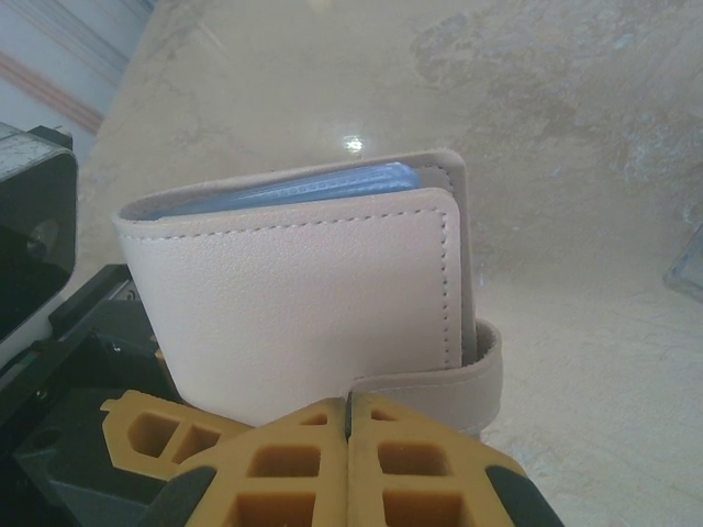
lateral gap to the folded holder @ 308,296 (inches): left 0.4
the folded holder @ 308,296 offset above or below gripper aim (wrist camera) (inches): up 1.0
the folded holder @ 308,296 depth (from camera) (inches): 3.5
